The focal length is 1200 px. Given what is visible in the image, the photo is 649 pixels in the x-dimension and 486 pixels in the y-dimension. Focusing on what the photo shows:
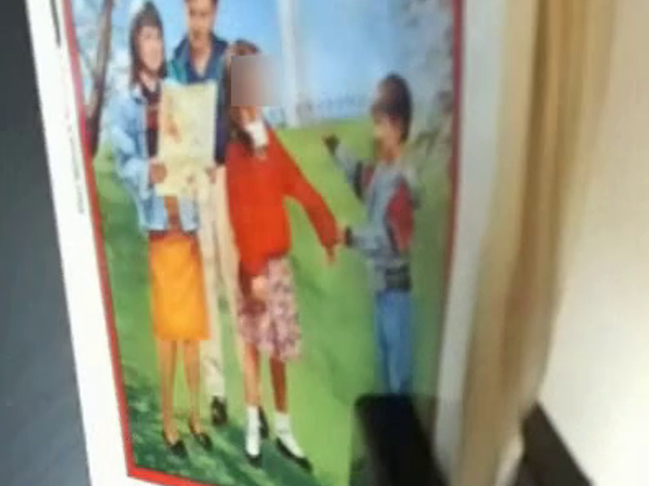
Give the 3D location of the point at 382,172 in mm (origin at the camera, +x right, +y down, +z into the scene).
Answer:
(9, -11, 189)

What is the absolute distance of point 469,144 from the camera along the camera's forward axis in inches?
6.98

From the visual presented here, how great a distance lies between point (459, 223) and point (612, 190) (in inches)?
0.98

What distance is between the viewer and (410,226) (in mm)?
186

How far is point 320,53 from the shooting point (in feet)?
0.647

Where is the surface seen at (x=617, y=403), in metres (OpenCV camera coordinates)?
(0.044, 0.025, 0.187)

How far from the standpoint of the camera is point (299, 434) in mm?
199

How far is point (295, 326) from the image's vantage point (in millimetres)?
201

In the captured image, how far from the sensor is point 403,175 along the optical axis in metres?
0.187

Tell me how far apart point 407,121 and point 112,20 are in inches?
2.98

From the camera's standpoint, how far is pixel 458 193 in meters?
0.179

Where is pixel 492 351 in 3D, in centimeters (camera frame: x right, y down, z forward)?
(2.3, 1.5, 17.1)

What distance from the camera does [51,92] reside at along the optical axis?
0.251 m

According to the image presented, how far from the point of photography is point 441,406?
0.175m

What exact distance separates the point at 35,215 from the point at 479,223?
0.405 ft
